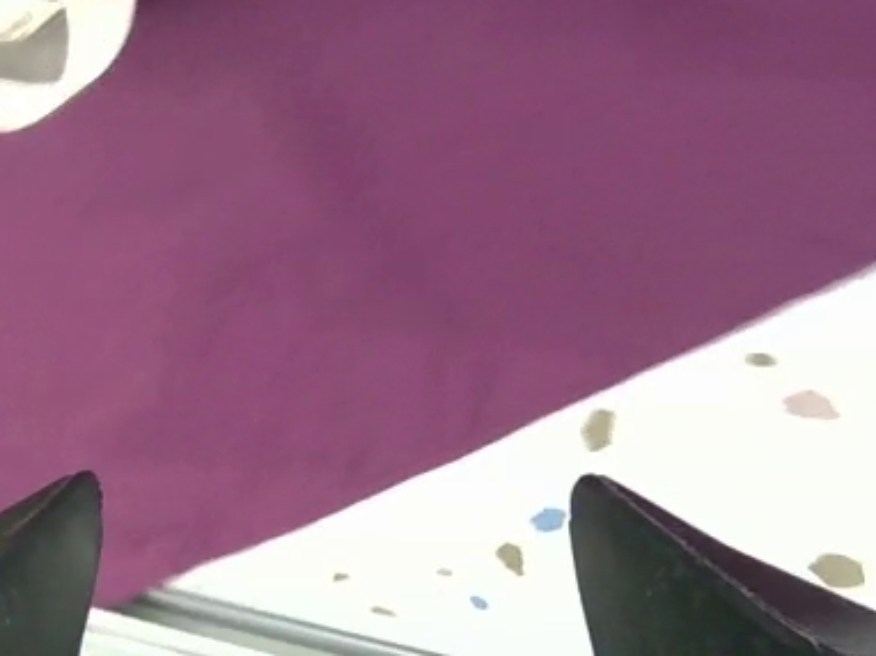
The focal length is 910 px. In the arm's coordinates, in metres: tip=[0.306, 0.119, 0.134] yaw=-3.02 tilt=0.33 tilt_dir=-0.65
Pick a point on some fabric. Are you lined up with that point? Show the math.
Fabric: pixel (478, 113)
Going straight down, the gripper lands at: (448, 184)
Error right in the image ≈ 0.006 m
Error up in the image ≈ 0.020 m
Image right, in the arm's axes = (cos(yaw), sin(yaw)) = (cos(-3.02), sin(-3.02)) = (-0.993, -0.121)
Image up, in the arm's axes = (-sin(yaw), cos(yaw)) = (0.121, -0.993)
Move = error right × image right + error up × image up = 0.006 × (-0.993, -0.121) + 0.020 × (0.121, -0.993) = (-0.004, -0.021) m
New position = tip + move = (0.306, 0.119) + (-0.004, -0.021) = (0.302, 0.098) m
Distance to move = √((-0.004)² + (-0.021)²) = 0.021 m
Lined up (within 0.02 m)? 0.021 ≥ 0.02, so no
